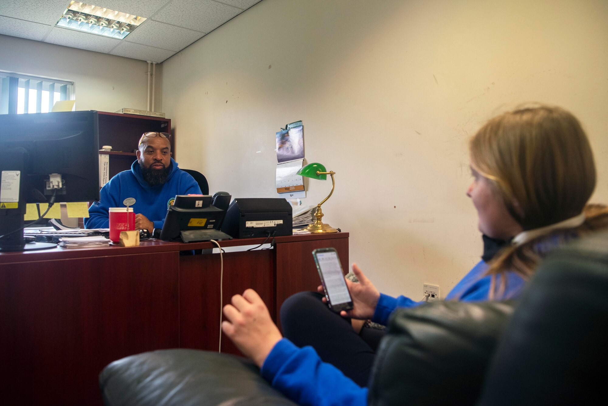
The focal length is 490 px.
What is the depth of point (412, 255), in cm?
221.1
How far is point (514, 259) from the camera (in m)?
0.920
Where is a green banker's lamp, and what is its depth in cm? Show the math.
Position in the image: (318, 214)
Endpoints: (315, 162), (322, 232)
Size in pixels = sqrt((322 - 315)^2 + (232 - 162)^2) = 70 px
Actual size ≈ 33.7 cm
Depth = focal length * actual size / size in pixels = 490 * 33.7 / 70 = 235.9 cm
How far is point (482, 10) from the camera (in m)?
1.971
